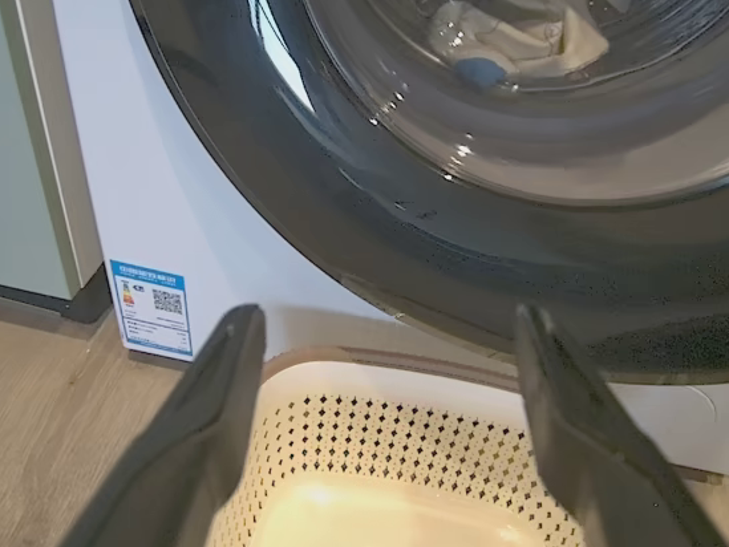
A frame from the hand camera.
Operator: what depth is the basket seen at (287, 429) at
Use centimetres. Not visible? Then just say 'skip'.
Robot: ~53 cm
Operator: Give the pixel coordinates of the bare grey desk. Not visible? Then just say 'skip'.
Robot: skip
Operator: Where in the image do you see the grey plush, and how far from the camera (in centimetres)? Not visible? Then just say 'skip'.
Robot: skip
